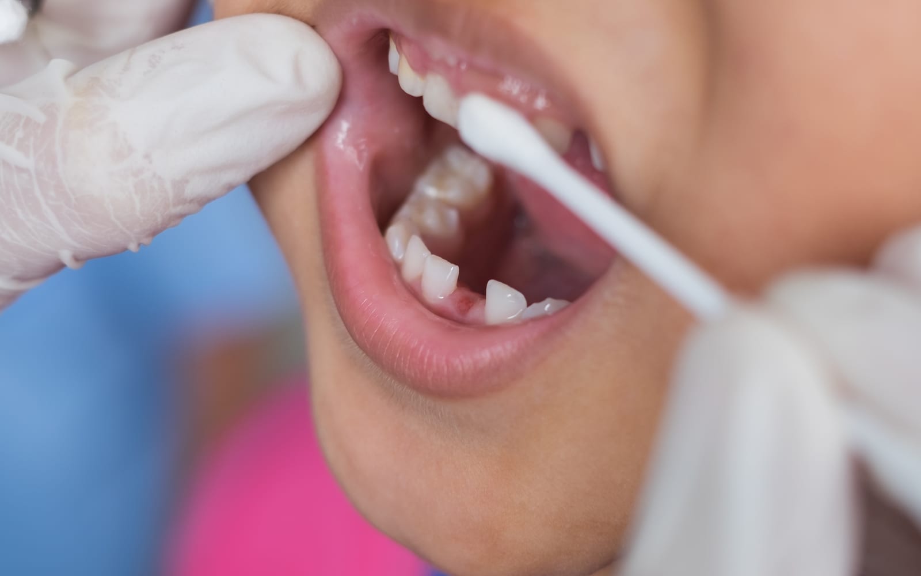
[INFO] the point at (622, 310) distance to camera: 20.1 centimeters
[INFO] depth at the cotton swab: 17.0 centimeters
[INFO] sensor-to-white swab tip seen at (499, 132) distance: 17.9 centimeters
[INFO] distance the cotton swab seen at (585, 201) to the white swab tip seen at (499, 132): 1.8 centimeters
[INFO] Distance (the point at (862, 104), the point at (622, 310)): 4.9 centimeters
